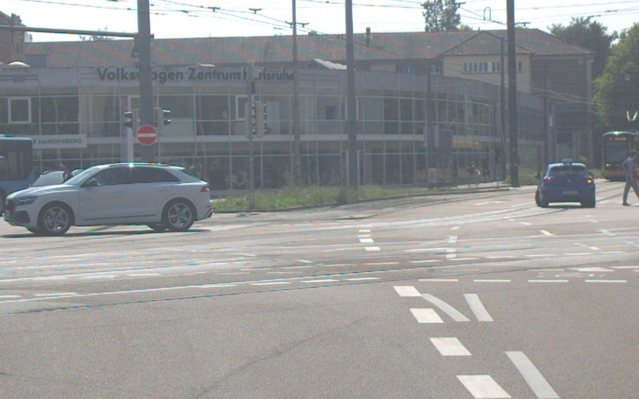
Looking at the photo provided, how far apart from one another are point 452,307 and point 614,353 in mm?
4284

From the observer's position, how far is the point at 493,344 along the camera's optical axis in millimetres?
16874

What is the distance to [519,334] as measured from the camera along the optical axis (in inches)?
705

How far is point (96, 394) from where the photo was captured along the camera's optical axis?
13.2m

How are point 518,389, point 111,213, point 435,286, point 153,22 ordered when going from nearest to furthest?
1. point 518,389
2. point 435,286
3. point 111,213
4. point 153,22

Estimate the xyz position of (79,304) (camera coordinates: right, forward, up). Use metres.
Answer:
(-2.61, 20.81, -1.13)

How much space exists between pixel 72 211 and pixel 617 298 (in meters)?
25.1

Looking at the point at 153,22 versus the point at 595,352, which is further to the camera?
the point at 153,22

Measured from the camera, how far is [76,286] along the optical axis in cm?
2399

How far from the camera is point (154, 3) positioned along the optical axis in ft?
183

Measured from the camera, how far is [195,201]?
45.8 metres

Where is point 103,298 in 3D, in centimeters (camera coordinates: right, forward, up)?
(-244, 2170, -111)

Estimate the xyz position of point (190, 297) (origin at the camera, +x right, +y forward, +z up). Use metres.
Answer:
(-1.45, 21.59, -1.10)

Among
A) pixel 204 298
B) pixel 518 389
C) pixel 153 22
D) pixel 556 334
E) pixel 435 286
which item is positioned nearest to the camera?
pixel 518 389

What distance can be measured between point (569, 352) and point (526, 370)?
145 centimetres

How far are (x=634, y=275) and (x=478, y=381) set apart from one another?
440 inches

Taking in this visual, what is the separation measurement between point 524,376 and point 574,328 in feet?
12.9

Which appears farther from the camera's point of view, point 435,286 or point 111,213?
point 111,213

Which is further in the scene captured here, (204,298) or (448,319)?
(204,298)

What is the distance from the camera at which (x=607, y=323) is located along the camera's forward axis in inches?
745

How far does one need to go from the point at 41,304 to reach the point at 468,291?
16.4 ft

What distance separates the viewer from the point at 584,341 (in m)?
17.3

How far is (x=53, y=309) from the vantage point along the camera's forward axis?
20111mm
